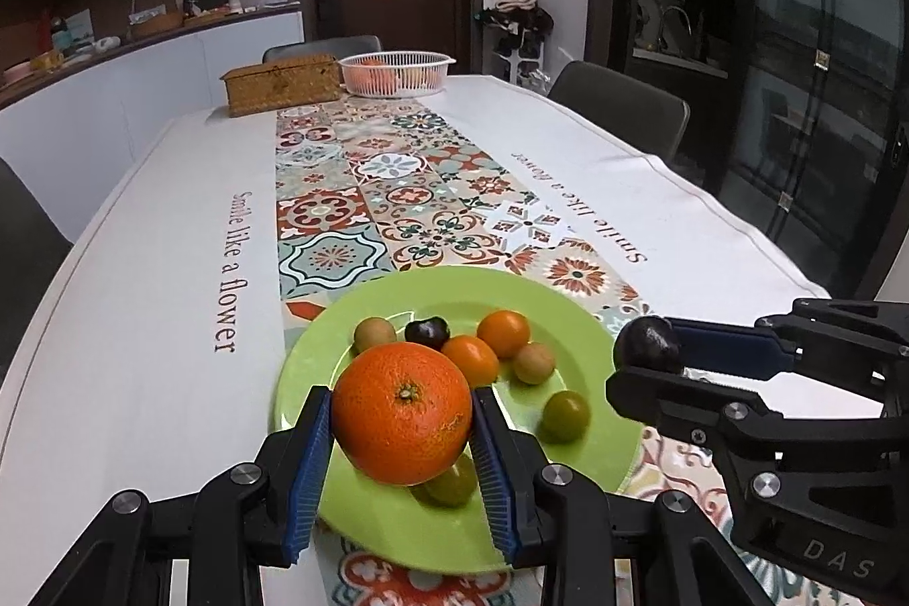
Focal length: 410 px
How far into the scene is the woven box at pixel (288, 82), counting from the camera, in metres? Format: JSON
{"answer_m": 0.784}

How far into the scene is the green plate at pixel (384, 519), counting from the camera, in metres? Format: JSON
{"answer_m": 0.176}

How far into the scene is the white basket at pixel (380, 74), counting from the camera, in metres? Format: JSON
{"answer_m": 0.807}

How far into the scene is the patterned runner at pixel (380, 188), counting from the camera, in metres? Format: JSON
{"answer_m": 0.473}

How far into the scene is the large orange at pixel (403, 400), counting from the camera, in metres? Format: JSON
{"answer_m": 0.099}

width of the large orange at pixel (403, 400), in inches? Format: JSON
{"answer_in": 1.5}

